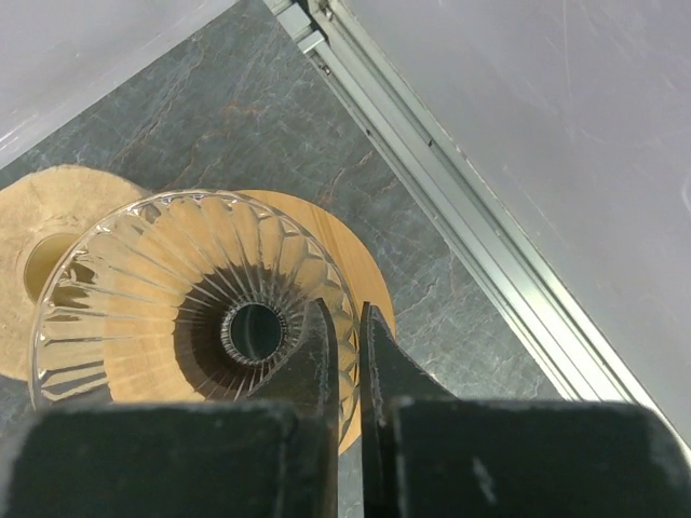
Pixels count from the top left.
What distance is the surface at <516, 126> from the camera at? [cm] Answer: Around 27.7 cm.
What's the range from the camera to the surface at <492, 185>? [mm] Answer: Roughly 361 mm from the viewpoint.
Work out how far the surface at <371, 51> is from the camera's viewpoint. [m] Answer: Roughly 0.373 m.
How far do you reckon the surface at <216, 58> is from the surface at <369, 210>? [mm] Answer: It's about 163 mm.
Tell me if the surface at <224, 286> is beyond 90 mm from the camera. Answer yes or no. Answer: Yes
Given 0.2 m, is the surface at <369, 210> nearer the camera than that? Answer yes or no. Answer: No
